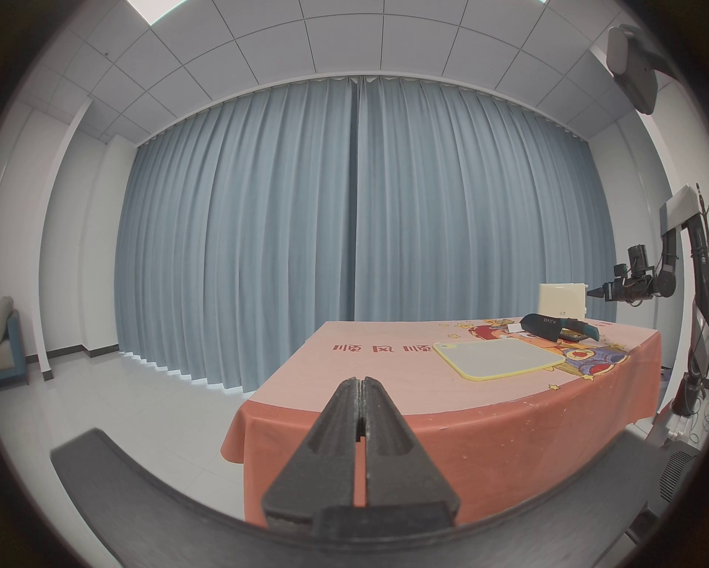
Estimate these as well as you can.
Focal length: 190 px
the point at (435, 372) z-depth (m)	0.31
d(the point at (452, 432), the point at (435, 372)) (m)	0.15
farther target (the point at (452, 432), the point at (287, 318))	point at (287, 318)
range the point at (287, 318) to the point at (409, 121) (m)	1.81
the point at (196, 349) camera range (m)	1.33
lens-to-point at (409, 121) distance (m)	1.26
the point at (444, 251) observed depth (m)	1.23
